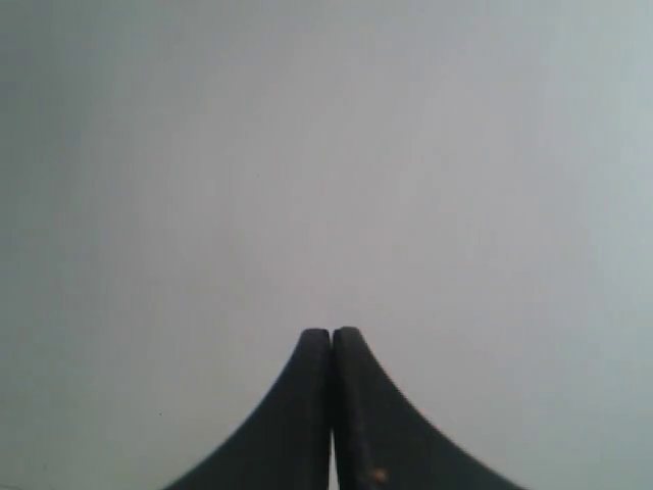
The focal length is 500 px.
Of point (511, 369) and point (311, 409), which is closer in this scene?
point (311, 409)

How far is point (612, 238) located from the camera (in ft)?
2.052

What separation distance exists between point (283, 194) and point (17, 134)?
1.167 feet

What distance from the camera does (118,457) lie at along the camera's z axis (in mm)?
727

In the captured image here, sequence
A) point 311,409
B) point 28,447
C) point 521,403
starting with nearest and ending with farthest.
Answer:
point 311,409, point 521,403, point 28,447

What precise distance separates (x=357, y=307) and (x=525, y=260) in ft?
0.725

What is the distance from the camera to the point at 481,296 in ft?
2.125

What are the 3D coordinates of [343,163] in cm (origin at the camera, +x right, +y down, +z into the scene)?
(2.3, -7.7, 63.5)

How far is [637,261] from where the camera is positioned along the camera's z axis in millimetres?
628

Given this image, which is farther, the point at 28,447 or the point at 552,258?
the point at 28,447

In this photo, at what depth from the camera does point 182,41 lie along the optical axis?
628mm

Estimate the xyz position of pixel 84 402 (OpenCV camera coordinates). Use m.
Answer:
(-0.341, 0.251, 0.718)

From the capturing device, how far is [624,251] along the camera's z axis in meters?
0.627

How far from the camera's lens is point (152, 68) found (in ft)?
2.087

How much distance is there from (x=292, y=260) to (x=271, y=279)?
0.038 meters

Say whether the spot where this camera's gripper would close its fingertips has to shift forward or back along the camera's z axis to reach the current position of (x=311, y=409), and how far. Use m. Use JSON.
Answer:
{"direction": "back", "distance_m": 0.039}

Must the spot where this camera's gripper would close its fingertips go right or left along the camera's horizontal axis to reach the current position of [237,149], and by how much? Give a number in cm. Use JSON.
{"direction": "left", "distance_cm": 11.4}

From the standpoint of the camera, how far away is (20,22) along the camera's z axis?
2.097 feet

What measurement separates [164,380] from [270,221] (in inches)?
10.72

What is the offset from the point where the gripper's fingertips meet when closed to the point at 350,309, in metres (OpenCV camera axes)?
(0.032, 0.079, 0.544)

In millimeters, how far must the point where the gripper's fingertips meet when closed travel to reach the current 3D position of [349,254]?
533

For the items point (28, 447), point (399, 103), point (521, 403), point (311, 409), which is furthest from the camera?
point (28, 447)

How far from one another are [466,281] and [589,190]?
7.21 inches

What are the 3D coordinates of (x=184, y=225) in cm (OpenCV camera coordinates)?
(-18.6, 0.0, 66.3)

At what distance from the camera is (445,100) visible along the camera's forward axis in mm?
616

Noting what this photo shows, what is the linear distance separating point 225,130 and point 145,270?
0.714 feet

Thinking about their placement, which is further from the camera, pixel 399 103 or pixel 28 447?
pixel 28 447
